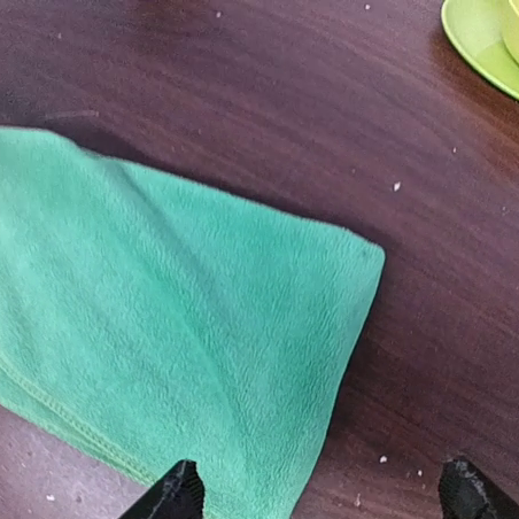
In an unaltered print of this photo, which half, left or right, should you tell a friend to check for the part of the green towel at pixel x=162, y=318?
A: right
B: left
B

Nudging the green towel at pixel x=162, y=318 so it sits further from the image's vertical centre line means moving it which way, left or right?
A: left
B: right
A

